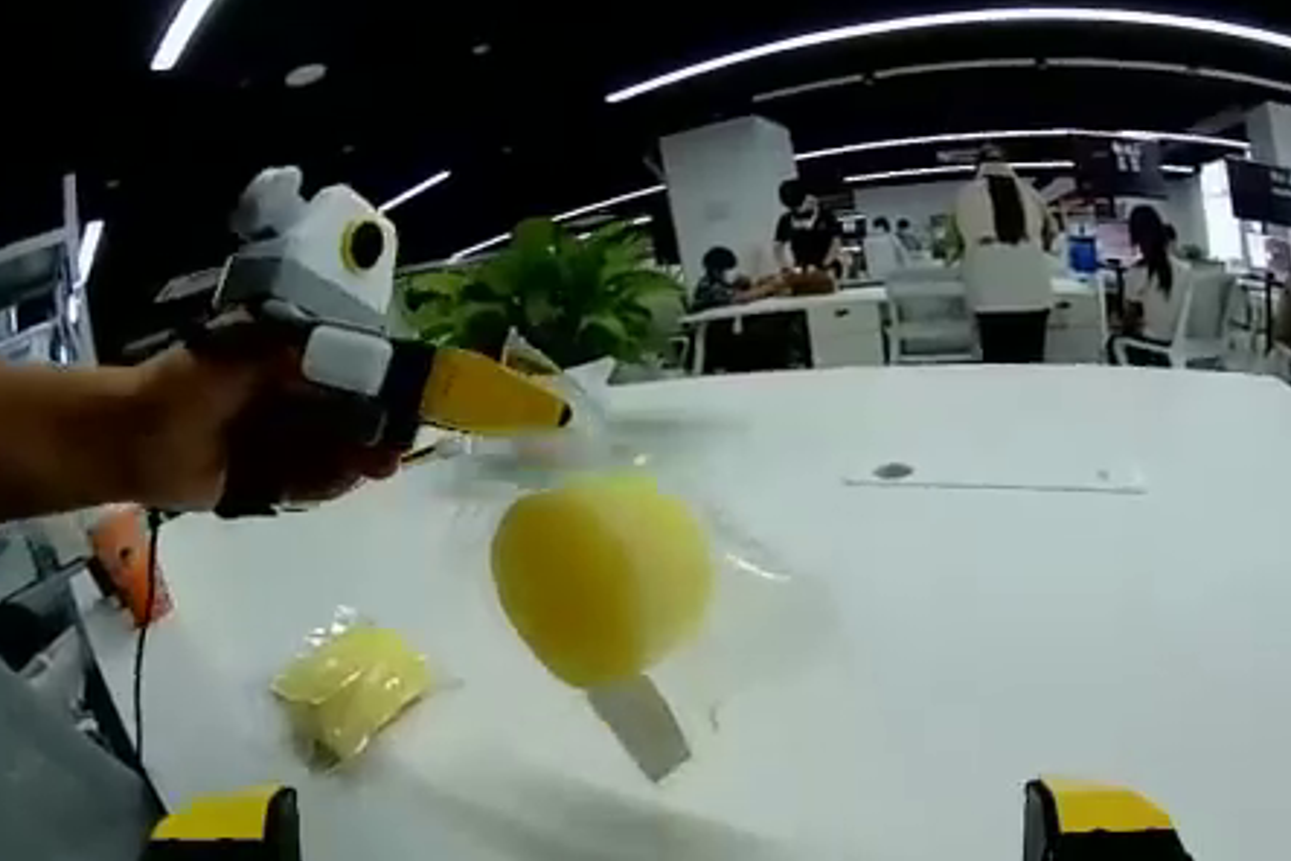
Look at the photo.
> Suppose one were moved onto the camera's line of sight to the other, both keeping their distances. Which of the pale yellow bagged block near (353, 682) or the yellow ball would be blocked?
The pale yellow bagged block
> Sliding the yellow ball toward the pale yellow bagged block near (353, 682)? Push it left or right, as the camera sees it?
Left
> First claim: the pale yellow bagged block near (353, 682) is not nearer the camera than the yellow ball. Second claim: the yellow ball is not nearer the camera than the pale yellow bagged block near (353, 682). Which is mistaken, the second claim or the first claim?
The second claim
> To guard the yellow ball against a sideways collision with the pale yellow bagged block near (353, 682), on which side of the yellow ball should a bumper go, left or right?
Left
